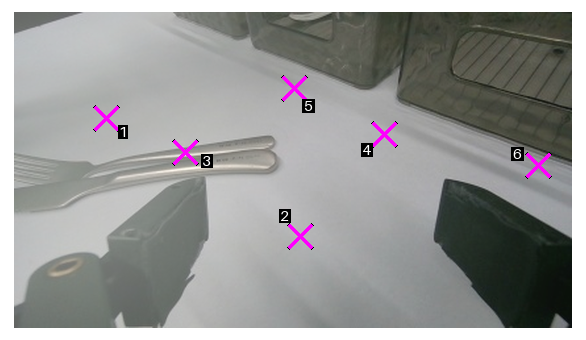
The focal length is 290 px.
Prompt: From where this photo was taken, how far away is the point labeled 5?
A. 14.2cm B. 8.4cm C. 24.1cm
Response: C.

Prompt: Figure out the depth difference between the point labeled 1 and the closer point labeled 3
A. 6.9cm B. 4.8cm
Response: B.

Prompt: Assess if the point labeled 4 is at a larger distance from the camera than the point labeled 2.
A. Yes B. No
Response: A.

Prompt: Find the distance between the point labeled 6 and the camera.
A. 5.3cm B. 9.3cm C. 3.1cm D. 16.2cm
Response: D.

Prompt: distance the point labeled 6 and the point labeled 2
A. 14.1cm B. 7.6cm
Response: A.

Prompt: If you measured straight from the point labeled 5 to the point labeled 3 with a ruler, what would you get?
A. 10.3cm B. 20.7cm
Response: A.

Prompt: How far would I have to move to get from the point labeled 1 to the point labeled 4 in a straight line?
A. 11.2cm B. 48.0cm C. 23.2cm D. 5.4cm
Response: C.

